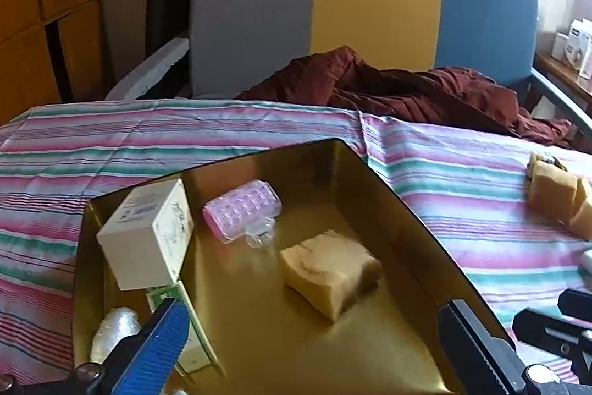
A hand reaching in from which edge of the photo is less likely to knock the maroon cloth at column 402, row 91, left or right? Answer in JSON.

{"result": "left"}

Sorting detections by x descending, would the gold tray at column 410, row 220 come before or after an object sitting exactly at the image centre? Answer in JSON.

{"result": "before"}

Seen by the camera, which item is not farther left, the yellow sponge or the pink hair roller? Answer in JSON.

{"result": "the yellow sponge"}

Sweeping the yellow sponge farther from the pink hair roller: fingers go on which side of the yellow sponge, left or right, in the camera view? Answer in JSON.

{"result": "left"}

